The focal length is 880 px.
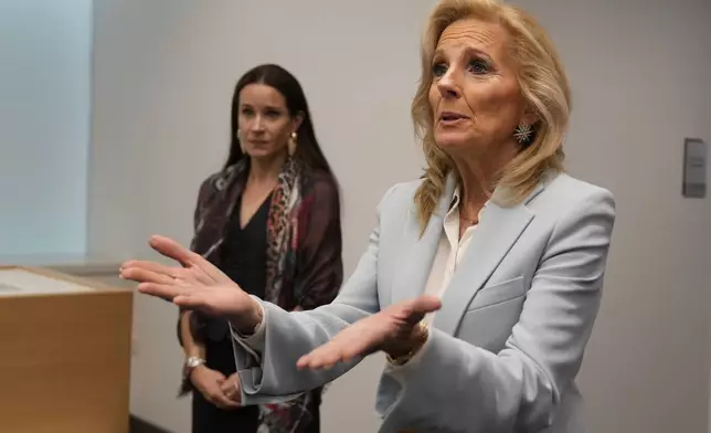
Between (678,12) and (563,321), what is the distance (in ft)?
5.02

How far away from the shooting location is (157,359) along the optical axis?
3.28m

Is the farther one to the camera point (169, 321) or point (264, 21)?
point (169, 321)

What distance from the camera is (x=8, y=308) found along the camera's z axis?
4.98 ft

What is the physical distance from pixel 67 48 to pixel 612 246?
92.7 inches

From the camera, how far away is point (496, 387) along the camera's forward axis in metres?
1.03

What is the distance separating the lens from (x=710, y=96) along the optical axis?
243 centimetres

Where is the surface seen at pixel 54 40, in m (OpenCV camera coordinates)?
(-1.21, -0.71, 3.54)

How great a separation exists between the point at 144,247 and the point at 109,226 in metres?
0.28

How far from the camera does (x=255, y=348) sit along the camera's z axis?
1104 mm

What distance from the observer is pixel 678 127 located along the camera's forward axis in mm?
2381

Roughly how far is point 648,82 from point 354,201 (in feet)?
2.73

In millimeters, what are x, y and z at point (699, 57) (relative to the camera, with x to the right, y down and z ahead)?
(937, -432, 2408)

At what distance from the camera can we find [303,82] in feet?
7.97

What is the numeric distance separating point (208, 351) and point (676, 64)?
4.71ft

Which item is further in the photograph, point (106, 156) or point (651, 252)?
point (106, 156)

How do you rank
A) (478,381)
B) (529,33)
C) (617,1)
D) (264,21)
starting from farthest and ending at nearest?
(264,21), (617,1), (529,33), (478,381)

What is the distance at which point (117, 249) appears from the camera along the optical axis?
348 cm

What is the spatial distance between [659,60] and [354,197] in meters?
0.88

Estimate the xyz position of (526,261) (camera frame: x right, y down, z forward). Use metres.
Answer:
(0.22, 0.06, 1.15)

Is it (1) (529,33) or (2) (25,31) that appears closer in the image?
(1) (529,33)

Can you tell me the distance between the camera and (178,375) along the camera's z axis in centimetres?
313

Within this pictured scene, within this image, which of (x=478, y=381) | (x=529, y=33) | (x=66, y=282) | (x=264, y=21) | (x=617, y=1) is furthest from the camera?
(x=264, y=21)
